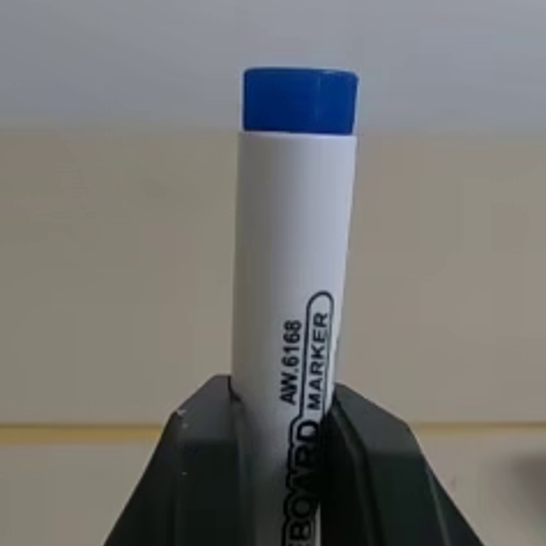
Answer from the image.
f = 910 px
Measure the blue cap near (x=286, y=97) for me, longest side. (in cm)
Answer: 1.3 centimetres
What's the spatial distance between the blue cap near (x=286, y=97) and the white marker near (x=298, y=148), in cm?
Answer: 0.6 centimetres
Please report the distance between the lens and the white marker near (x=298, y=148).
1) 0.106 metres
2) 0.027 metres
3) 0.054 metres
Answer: 1
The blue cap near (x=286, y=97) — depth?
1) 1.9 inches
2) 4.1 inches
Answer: 2
